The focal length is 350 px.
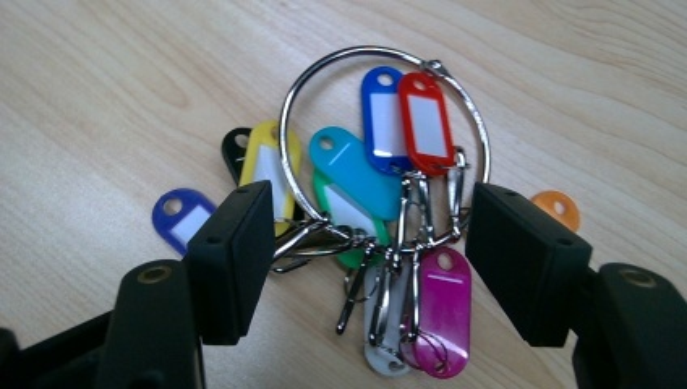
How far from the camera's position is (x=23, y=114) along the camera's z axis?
5.51 inches

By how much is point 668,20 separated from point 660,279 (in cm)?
17.2

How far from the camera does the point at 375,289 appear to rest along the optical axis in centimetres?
13.5

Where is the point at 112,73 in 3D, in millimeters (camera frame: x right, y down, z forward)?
(-95, -50, 144)

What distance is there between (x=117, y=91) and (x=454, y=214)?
0.14 m

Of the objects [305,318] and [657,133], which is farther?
[657,133]

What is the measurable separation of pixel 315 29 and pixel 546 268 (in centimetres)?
13.1

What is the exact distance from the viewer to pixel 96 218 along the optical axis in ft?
0.45

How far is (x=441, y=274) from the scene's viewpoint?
13.6 cm

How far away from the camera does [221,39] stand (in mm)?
149

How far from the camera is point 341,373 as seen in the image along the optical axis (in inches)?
5.30

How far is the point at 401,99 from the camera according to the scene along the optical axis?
0.463 ft

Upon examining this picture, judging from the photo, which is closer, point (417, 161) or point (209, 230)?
point (209, 230)

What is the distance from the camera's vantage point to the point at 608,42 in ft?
0.53

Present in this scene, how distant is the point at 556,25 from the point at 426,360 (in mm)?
158

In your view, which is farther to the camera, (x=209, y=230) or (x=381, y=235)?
(x=381, y=235)

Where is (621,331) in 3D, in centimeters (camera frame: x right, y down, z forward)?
(4.3, 2.1, 5.3)
